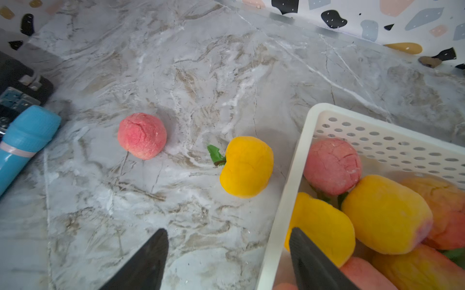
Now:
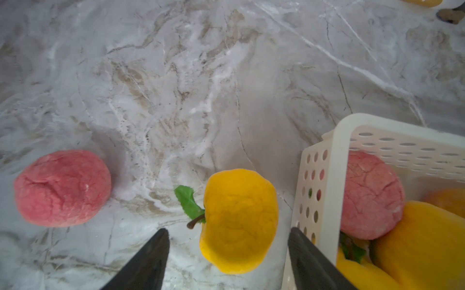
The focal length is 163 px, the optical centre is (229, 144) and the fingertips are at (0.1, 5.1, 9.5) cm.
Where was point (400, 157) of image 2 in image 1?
[363, 145]
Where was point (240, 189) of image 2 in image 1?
[250, 144]
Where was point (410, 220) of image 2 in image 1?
[363, 182]
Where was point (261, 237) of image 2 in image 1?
[259, 172]
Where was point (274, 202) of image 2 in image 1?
[270, 156]
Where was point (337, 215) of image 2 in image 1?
[303, 161]
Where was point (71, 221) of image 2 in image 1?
[144, 152]
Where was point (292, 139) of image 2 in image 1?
[292, 131]
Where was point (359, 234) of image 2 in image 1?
[326, 186]
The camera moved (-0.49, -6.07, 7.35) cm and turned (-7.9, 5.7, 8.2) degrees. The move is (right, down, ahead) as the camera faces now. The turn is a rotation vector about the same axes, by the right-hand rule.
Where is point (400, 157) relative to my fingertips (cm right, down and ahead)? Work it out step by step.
Match in image 1: (363, 145)
Lens distortion: small
Corrected for the turn = (363, 145) rotated by (7.9, -5.7, -8.2) degrees = (337, 106)
Shift in x = 337 - 400 = -63 px
Pixels from centre = 337 - 229 = 108 px
Depth = (focal length * move right - pixels from centre * move ahead) / shift = (163 * (-0.49) - 108 * 7.35) / (-63) = (-79.87 - 793.8) / (-63) = -873.67 / (-63) = 13.9 cm
Right of the camera = (x - centre x) * depth / focal length = (400 - 229) * 13.9 / 163 = 14.6 cm
Down from the camera = (y - centre y) * depth / focal length = (157 - 144) * 13.9 / 163 = 1.1 cm
Offset = (right, down, depth) - fingertips = (14.6, 1.1, 13.9) - (0.1, 5.1, 9.5) = (14.5, -4.0, 4.4) cm
Between the fingers? no
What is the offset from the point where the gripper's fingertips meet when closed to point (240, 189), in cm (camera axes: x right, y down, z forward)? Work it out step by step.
Match in image 1: (250, 144)
Lens distortion: small
Corrected for the turn = (250, 144) rotated by (7.9, -5.7, -8.2) degrees = (232, 120)
Shift in y = 120 - 189 = -69 px
Pixels from centre = 120 - 144 = -24 px
Depth = (focal length * move down - pixels from centre * move ahead) / shift = (163 * (-6.07) - (-24) * 7.35) / (-69) = (-989.41 - (-176.4)) / (-69) = -813.01 / (-69) = 11.8 cm
Right of the camera: about 0.9 cm
Down from the camera: about 3.0 cm
Offset = (right, down, depth) - fingertips = (0.9, 3.0, 11.8) - (0.1, 5.1, 9.5) = (0.8, -2.1, 2.3) cm
Between the fingers? no
